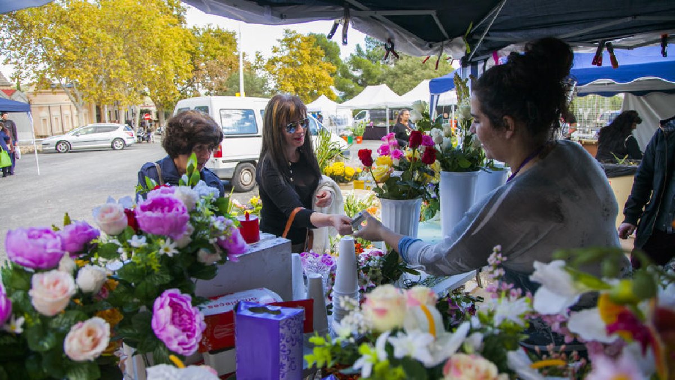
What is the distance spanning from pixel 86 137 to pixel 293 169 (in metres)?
20.3

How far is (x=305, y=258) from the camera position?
1755mm

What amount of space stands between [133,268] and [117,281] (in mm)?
76

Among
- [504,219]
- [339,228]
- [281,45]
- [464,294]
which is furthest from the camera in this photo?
[281,45]

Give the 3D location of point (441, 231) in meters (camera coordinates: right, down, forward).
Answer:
(0.60, 0.24, 2.31)

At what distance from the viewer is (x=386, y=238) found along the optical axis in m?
1.51

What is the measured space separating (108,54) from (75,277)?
965 inches

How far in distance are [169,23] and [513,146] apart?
27.2 metres

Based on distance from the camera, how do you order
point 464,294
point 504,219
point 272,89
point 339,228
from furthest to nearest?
point 272,89
point 464,294
point 339,228
point 504,219

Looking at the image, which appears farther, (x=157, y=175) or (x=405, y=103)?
(x=405, y=103)

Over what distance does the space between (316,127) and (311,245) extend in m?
6.82

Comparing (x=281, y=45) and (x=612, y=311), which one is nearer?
(x=612, y=311)

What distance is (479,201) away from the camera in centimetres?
122

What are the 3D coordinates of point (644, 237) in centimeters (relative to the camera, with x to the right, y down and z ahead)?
(210, 33, 276)

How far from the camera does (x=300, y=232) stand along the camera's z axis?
7.57 feet

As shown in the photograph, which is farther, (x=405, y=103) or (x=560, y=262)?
(x=405, y=103)

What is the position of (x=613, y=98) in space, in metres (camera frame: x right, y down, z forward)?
(9.51, -3.15, 13.87)

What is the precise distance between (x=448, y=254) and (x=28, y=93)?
110ft

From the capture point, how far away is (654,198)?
2711 mm

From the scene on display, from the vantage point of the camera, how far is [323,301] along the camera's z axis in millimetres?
1274

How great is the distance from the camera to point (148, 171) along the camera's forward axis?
7.02ft

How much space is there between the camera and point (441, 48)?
314 cm

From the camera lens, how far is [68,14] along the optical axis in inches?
736
